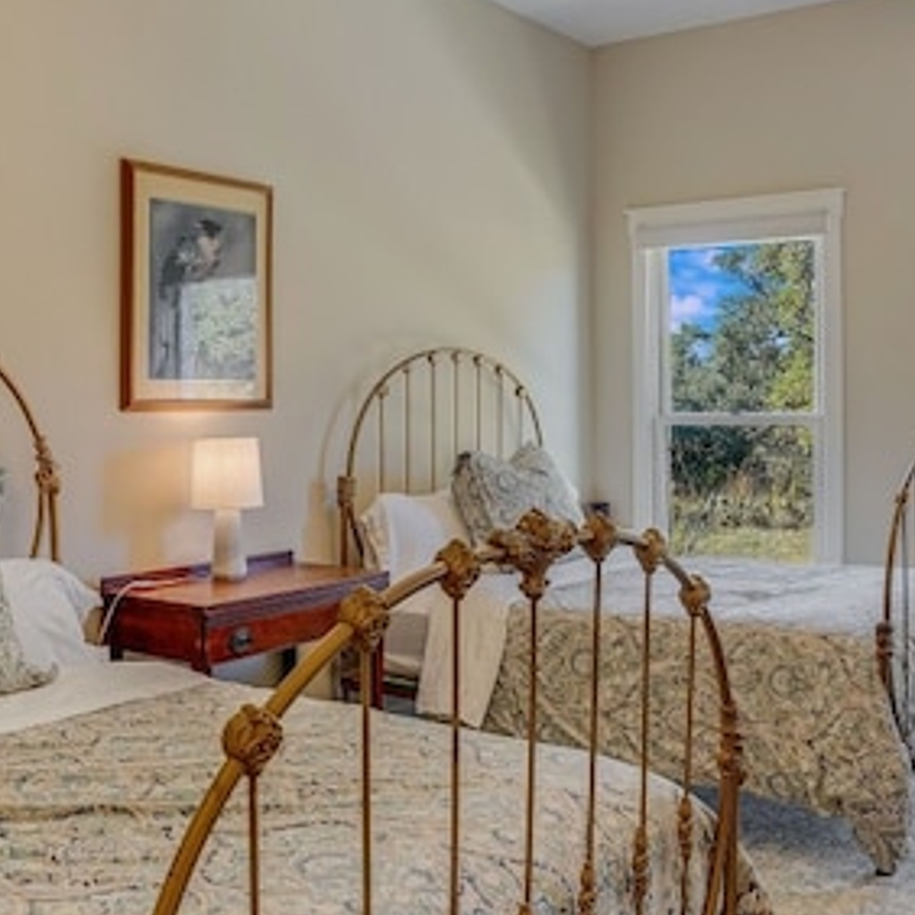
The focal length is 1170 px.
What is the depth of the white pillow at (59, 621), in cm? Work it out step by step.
Endpoints: (47, 560), (47, 670)
True span: about 27.5 cm
Span in the image = 670 - 560 = 110 px
Depth = focal length * true span / span in the image = 1170 * 27.5 / 110 = 292.5 cm
